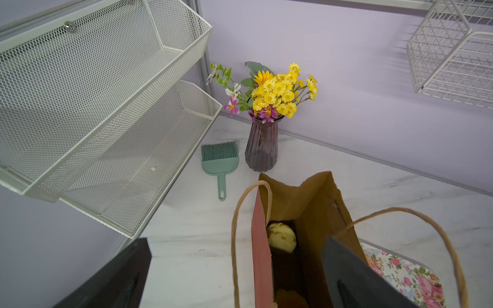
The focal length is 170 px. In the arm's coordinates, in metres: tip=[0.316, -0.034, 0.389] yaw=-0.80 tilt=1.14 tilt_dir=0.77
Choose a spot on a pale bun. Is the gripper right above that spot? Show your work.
Pale bun: pixel (281, 236)
Where the gripper would land: (243, 286)
Error right in the picture ≈ 0.081 m
Error up in the picture ≈ 0.075 m
Picture right, in the arm's axes = (cos(yaw), sin(yaw)) = (cos(-0.80), sin(-0.80)) = (0.697, -0.717)
Picture up, in the arm's axes = (-sin(yaw), cos(yaw)) = (0.717, 0.697)
Move = error right × picture right + error up × picture up = 0.081 × (0.697, -0.717) + 0.075 × (0.717, 0.697) = (0.110, -0.006) m
New position = tip + move = (0.316, -0.034) + (0.110, -0.006) = (0.426, -0.040) m
Length of the move = √(0.110² + (-0.006)²) = 0.110 m
Lined up (within 0.02 m)? 0.110 ≥ 0.02, so no
